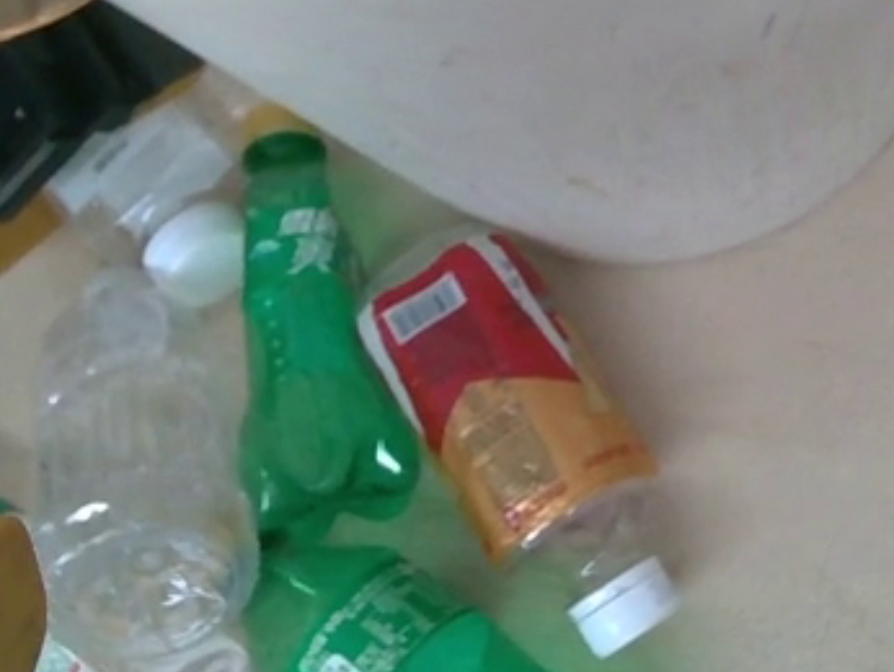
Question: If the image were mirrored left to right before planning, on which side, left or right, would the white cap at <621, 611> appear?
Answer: Left.

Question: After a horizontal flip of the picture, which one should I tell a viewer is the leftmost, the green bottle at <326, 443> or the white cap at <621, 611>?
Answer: The white cap.

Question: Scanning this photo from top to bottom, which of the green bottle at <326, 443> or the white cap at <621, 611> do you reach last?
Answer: The white cap.

